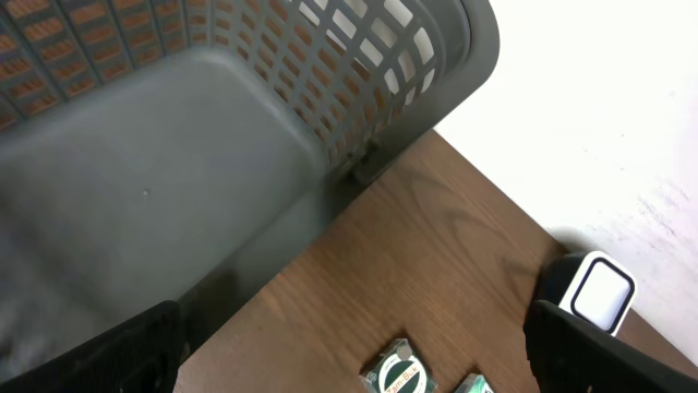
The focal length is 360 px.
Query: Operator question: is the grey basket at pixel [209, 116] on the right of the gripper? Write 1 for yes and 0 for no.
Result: 0
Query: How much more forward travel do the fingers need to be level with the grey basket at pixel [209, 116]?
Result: approximately 320 mm
